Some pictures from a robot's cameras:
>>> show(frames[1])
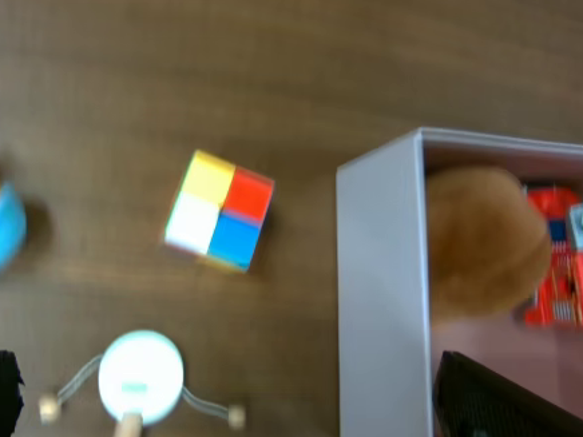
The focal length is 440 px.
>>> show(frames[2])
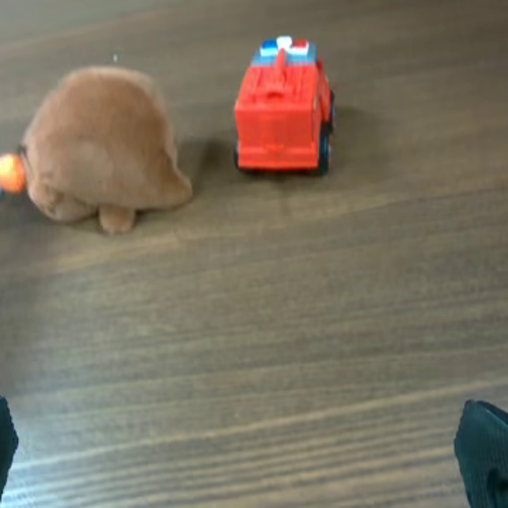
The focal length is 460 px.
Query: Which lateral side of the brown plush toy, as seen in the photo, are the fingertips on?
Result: right
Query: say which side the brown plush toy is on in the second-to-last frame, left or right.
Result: right
